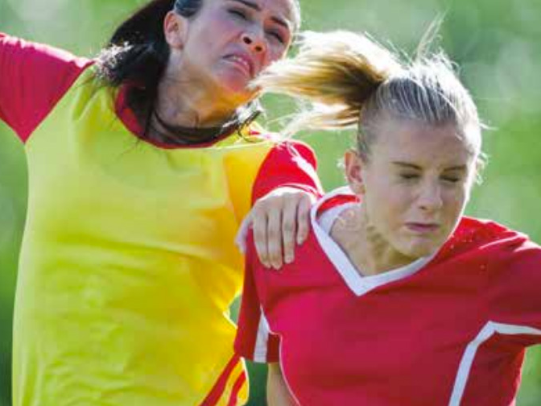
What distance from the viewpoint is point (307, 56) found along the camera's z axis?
1008 centimetres

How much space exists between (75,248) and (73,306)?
0.54 feet

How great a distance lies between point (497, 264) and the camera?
935 centimetres

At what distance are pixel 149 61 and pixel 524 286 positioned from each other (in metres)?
2.18

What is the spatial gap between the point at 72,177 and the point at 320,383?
1.25 metres

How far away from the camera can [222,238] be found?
34.6 feet

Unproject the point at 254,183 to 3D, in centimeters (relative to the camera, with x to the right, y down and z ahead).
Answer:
(-4, -5, 1061)

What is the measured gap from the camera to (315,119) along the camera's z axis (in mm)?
10196

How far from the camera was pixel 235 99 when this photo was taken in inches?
424

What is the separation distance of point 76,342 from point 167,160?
55 cm

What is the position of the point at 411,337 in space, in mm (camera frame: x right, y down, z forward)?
(339, 321, 9470)

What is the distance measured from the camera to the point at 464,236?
9579 millimetres

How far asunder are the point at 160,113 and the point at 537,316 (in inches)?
79.4

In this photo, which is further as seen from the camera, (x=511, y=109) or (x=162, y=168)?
(x=511, y=109)

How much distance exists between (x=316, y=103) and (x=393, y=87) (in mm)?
461

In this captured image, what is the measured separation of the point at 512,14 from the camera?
1502 inches

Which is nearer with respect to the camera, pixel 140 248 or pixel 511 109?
pixel 140 248

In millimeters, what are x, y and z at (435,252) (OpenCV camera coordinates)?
(396, 119, 9493)

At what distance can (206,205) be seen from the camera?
34.4 feet

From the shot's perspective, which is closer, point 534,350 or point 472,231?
point 472,231

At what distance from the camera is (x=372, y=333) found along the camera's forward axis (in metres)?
9.57
